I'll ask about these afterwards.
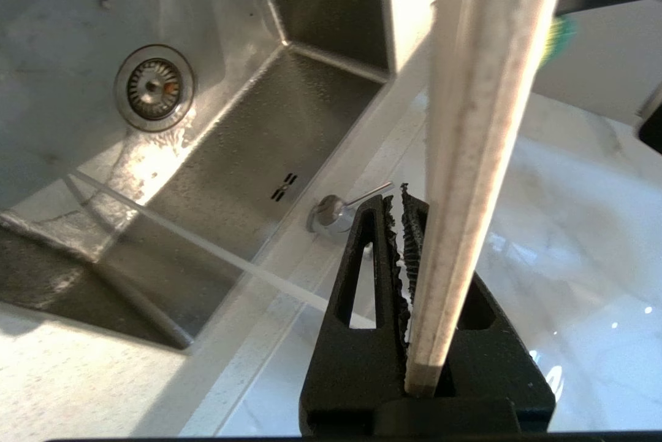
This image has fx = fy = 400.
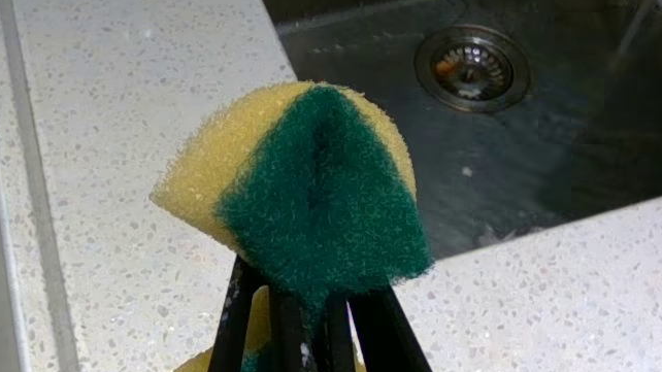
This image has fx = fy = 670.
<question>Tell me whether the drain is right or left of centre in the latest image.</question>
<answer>right</answer>
